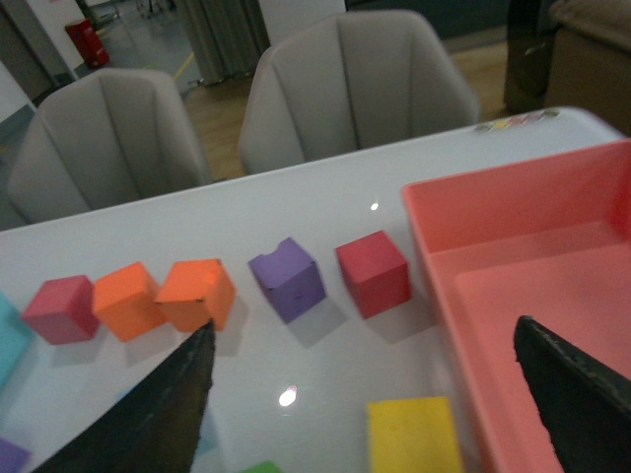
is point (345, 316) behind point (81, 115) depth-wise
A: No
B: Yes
A
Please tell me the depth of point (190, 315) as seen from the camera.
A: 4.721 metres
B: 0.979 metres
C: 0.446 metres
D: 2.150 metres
C
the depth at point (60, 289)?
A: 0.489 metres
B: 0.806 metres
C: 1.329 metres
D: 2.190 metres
A
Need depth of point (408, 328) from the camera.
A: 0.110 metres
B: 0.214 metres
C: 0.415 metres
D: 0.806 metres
C
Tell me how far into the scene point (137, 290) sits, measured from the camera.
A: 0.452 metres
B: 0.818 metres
A
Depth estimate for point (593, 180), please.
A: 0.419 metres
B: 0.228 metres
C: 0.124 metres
A
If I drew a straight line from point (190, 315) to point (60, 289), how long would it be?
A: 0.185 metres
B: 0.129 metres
A
